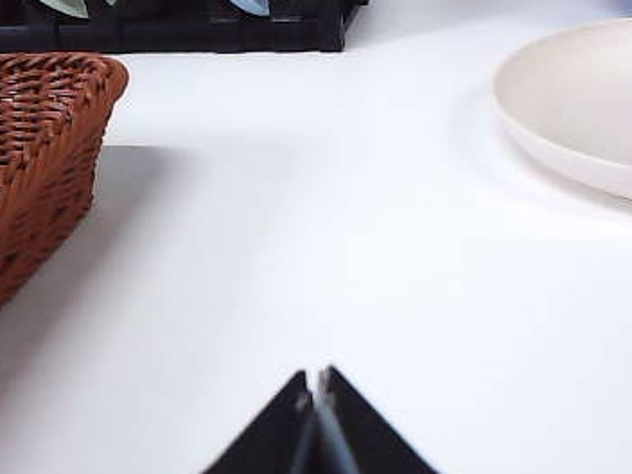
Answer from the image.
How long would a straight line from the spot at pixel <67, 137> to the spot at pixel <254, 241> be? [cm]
9.4 cm
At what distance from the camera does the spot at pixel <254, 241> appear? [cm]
37.3 cm
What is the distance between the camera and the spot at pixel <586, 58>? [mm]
469 mm
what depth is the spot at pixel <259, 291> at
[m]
0.340 m
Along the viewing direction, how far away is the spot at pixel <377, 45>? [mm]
572 mm
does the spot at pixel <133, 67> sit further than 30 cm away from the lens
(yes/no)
Yes
